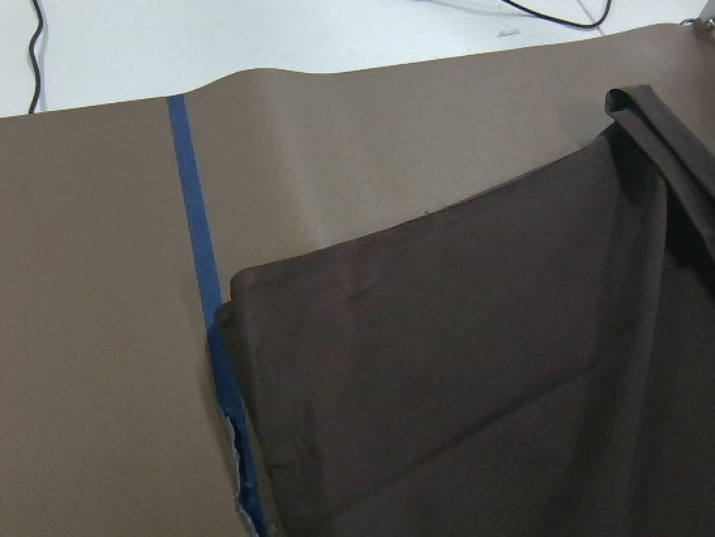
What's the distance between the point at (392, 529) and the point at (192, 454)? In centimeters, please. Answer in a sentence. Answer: They're about 8.9 cm apart.
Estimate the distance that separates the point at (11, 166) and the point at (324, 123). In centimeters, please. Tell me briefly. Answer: About 17.4 cm.
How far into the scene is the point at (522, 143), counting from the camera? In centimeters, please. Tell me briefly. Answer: Approximately 36.5 cm.
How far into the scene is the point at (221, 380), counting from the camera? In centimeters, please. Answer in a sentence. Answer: It's 27.5 cm away.
